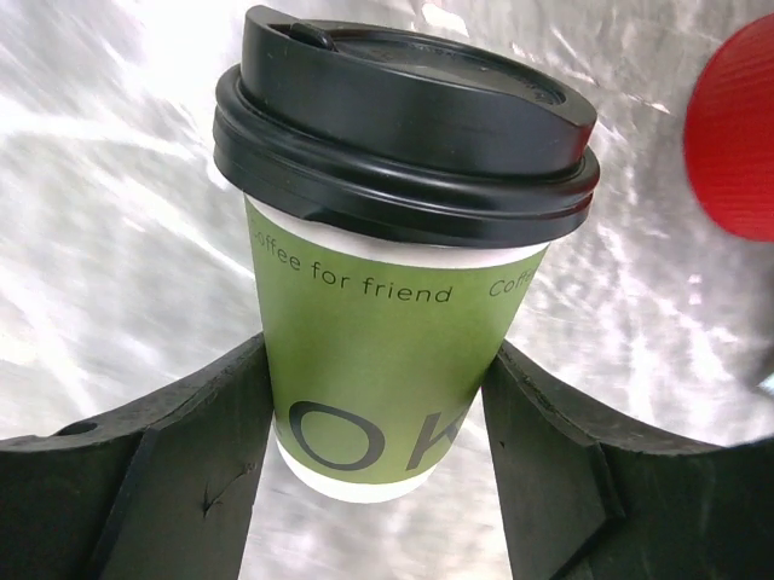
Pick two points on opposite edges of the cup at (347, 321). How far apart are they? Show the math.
True size: about 13.2 cm
Opposite edges: (298, 476), (438, 38)
Size in pixels = sqrt((438 - 298)^2 + (476 - 38)^2) = 460 px
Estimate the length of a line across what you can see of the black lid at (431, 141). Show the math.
True size: about 7.3 cm
Opposite edges: (217, 99), (598, 175)
Size in pixels = sqrt((598 - 217)^2 + (175 - 99)^2) = 389 px
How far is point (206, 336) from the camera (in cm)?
19.8
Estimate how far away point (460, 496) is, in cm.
23.4
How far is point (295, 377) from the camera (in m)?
0.12
